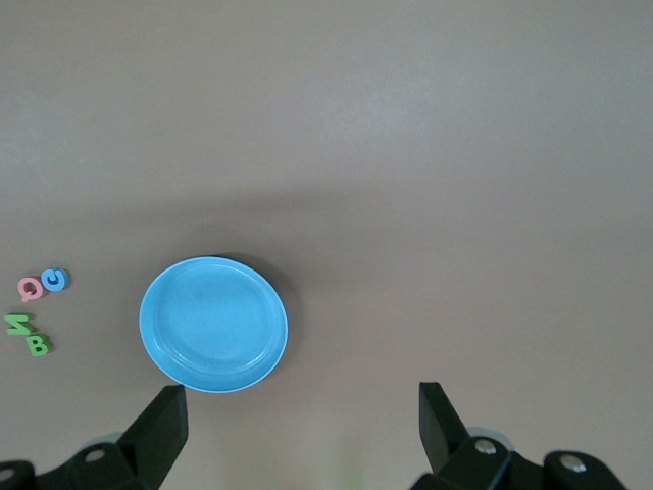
Compute the depth of point (240,472) in camera coordinates.
Answer: 61.2 centimeters
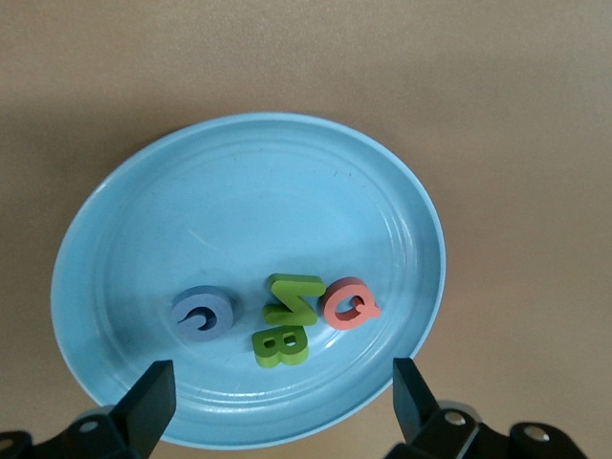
Compute the depth of point (99,378) in camera coordinates.
Answer: 18.6 centimeters
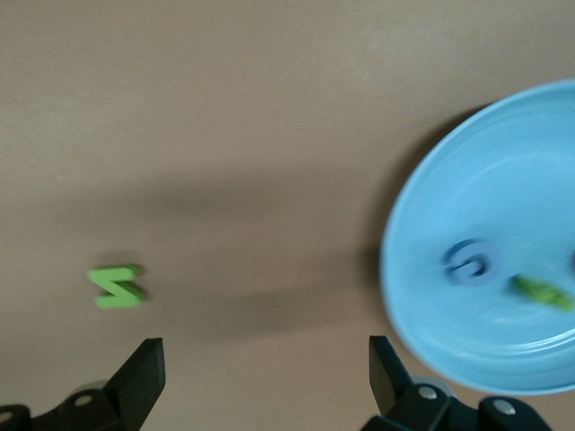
Compute the depth of point (290,130) in camera coordinates.
Answer: 21.8 centimeters
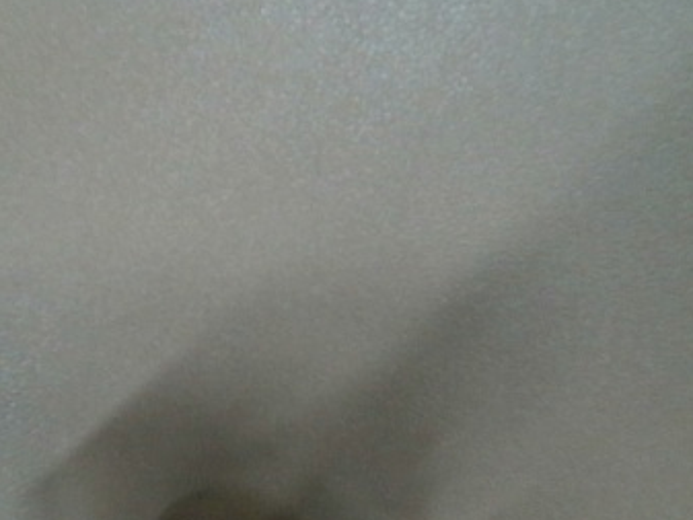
Compute the depth of point (422,255) in camera coordinates.
Answer: 14.4 centimeters
